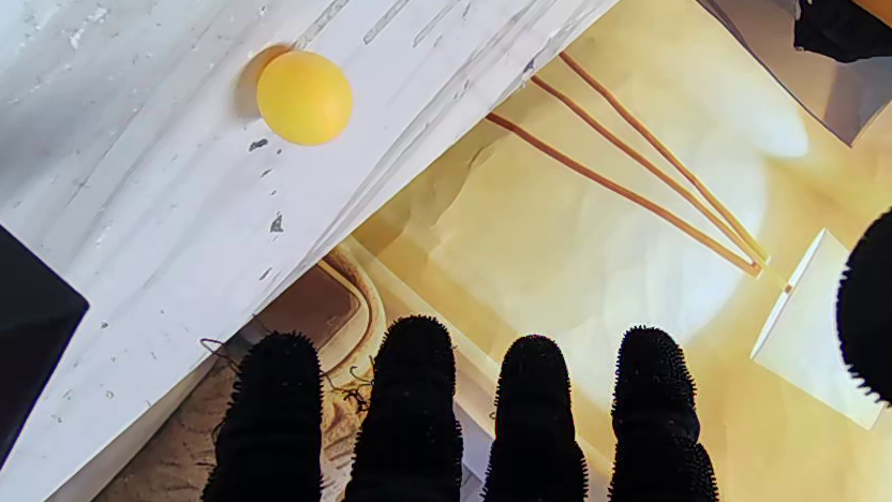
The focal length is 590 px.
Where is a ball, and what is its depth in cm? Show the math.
Position in the image: (303, 98)
Edge pixels: (267, 125), (341, 71)
Span in pixels = √((341 - 267)² + (125 - 71)²) = 92 px
Physical span ≈ 4.0 cm
Depth = focal length · physical span / span in pixels = 590 · 4.0 / 92 = 25.7 cm
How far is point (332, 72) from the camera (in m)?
0.254
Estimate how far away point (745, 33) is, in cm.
87.6
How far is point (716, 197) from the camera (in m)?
0.738
